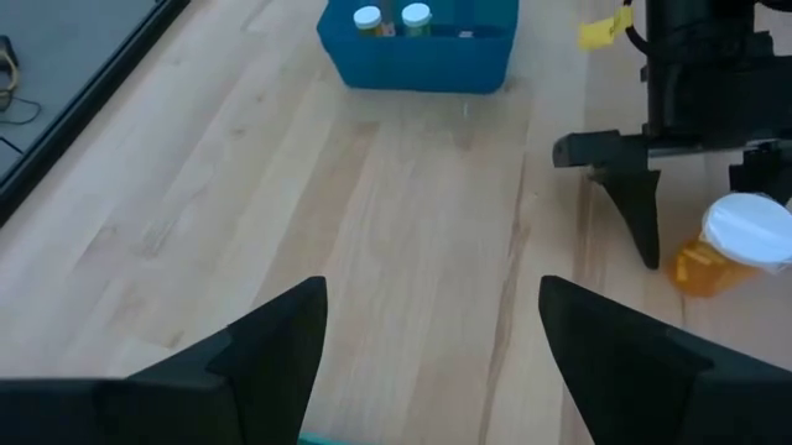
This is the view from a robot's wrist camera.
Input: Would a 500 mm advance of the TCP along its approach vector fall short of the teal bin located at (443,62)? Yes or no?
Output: no
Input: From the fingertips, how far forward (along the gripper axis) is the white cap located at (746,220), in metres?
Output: 0.119
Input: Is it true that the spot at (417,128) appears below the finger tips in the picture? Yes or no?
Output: no
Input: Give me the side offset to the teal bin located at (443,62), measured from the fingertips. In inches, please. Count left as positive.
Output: -1.2
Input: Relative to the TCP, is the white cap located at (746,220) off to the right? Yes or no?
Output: yes
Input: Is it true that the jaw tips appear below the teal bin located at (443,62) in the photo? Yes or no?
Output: yes
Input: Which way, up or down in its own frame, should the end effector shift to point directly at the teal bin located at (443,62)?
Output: up
